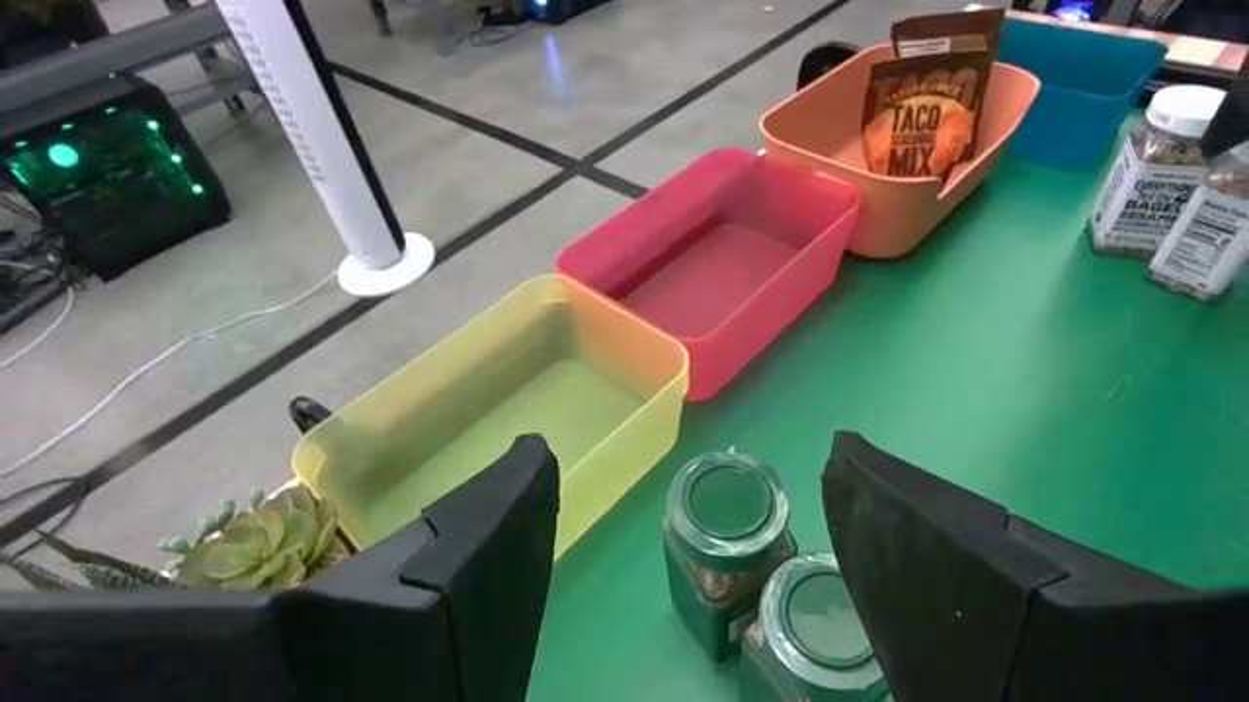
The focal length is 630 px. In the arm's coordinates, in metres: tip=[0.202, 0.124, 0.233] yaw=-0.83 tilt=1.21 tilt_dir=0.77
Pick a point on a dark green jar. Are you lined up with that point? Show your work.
Dark green jar: at (726, 523)
Spot straight below the gripper: below the picture
Gap right in the picture ≈ 0.016 m
Gap up in the picture ≈ 0.064 m
Picture right, in the arm's axes = (cos(yaw), sin(yaw)) = (cos(-0.83), sin(-0.83)) = (0.675, -0.738)
Picture up, in the arm's axes = (-sin(yaw), cos(yaw)) = (0.738, 0.675)
Move = gap right × picture right + gap up × picture up = 0.016 × (0.675, -0.738) + 0.064 × (0.738, 0.675) = (0.058, 0.031) m
Target = tip + move = (0.202, 0.124) + (0.058, 0.031) = (0.260, 0.155) m
Length of the move = √(0.058² + 0.031²) = 0.066 m
Lined up (within 0.02 m)? 0.066 ≥ 0.02, so no
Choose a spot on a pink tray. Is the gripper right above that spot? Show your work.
Pink tray: at (713, 256)
Spot straight below the gripper: below the picture
Gap right in the picture ≈ 0.040 m
Gap up in the picture ≈ 0.361 m
Picture right, in the arm's axes = (cos(yaw), sin(yaw)) = (cos(-0.83), sin(-0.83)) = (0.675, -0.738)
Picture up, in the arm's axes = (-sin(yaw), cos(yaw)) = (0.738, 0.675)
Move = gap right × picture right + gap up × picture up = 0.040 × (0.675, -0.738) + 0.361 × (0.738, 0.675) = (0.293, 0.214) m
Target = tip + move = (0.202, 0.124) + (0.293, 0.214) = (0.495, 0.338) m
Length of the move = √(0.293² + 0.214²) = 0.363 m
Lined up (within 0.02 m)? 0.363 ≥ 0.02, so no
